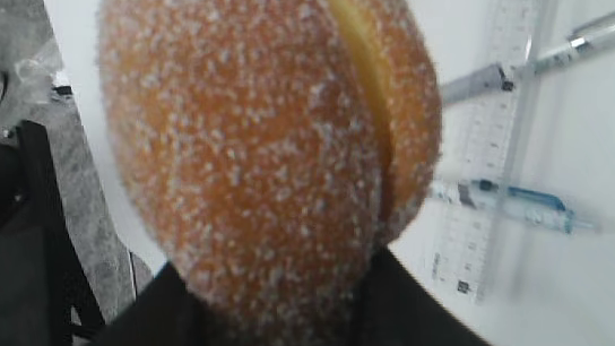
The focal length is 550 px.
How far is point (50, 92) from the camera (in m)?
1.744
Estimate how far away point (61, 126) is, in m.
1.763
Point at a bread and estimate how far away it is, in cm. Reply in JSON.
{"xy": [274, 104], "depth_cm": 7.4}
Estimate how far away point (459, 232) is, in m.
0.280
